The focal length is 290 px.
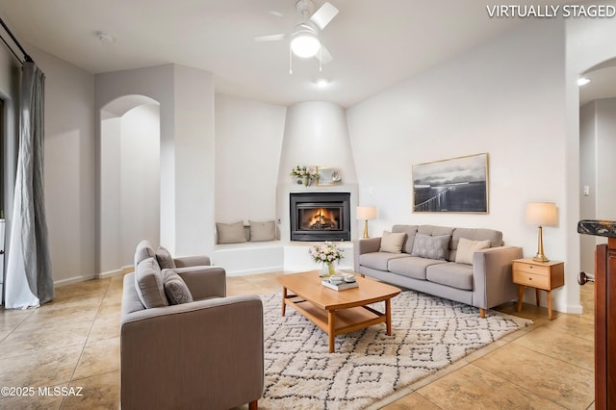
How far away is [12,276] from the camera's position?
330 centimetres

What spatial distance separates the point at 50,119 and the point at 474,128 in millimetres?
5830

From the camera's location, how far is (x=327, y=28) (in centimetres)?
336

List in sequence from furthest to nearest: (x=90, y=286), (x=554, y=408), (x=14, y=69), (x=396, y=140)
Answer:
1. (x=396, y=140)
2. (x=90, y=286)
3. (x=14, y=69)
4. (x=554, y=408)

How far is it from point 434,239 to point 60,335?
13.8 feet

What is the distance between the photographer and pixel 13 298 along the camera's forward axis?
3295mm

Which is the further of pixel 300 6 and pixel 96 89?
pixel 96 89

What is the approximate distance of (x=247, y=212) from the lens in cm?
577

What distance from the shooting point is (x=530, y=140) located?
11.0ft

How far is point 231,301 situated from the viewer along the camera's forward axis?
5.18 ft

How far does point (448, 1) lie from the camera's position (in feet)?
9.61

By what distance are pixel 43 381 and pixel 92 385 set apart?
363 mm

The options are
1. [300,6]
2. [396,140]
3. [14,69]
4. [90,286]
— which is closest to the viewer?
[300,6]

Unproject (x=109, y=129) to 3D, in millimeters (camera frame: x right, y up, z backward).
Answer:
(-3275, 1245, -4820)

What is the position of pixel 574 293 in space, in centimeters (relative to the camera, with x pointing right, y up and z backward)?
(280, -93, -308)

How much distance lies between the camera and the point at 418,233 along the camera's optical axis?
4.29 m

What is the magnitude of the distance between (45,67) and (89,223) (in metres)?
2.25

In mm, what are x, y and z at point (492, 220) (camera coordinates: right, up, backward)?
(2359, -203, -3744)

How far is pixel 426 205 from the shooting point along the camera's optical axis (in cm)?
457

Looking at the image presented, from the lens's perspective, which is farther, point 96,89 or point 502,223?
point 96,89

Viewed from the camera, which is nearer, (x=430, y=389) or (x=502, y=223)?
(x=430, y=389)

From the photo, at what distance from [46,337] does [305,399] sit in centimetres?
247

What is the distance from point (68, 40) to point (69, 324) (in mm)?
3401
